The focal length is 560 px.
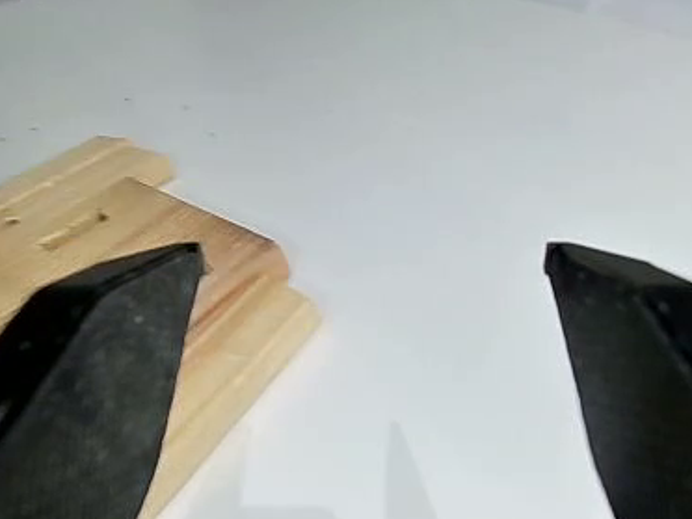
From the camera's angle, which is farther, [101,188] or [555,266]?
[101,188]

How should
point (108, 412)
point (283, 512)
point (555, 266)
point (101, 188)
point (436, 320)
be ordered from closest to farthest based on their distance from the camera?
point (108, 412) → point (555, 266) → point (283, 512) → point (436, 320) → point (101, 188)

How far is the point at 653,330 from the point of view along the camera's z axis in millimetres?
65

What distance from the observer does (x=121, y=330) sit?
0.079m

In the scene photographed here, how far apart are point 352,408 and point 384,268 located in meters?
0.085

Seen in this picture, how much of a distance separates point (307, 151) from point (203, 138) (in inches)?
3.41

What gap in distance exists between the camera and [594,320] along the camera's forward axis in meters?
0.081

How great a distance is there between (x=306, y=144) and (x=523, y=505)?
0.936 feet

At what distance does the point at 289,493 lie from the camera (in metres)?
0.220

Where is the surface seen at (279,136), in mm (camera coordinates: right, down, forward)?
(-49, -92, 423)

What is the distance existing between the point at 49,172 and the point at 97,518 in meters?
0.357

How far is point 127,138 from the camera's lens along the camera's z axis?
44.5 centimetres

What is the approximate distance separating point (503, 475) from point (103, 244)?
0.738ft

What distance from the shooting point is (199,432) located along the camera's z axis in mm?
223

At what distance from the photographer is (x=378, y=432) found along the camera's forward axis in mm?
233

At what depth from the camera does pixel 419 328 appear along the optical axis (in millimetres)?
270

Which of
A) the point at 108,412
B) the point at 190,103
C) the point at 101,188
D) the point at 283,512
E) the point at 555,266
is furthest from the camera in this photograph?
the point at 190,103

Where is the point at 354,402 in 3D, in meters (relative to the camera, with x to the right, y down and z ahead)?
(0.004, 0.061, 0.245)

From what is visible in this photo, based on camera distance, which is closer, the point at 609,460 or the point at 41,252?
the point at 609,460

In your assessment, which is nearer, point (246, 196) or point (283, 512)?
point (283, 512)

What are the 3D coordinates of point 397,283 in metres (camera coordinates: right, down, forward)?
(0.027, 0.012, 0.295)

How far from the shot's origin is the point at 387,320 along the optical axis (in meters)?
0.277
